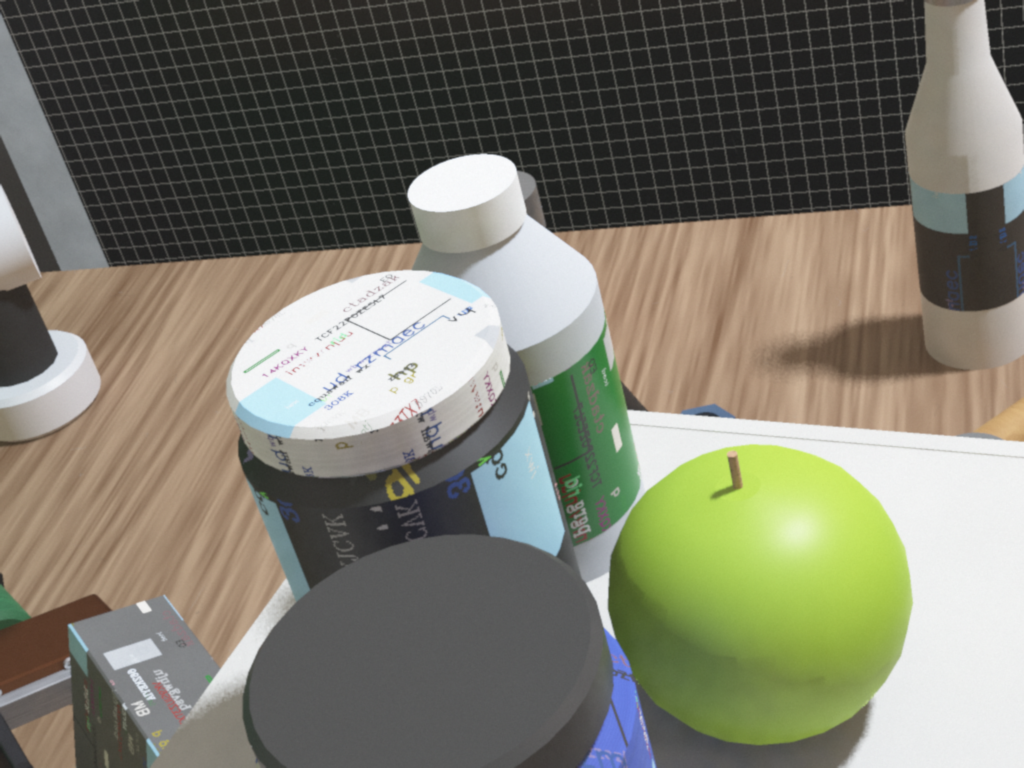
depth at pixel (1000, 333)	35.5 inches
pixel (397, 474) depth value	14.6 inches
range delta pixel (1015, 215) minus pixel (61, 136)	-24.3 inches
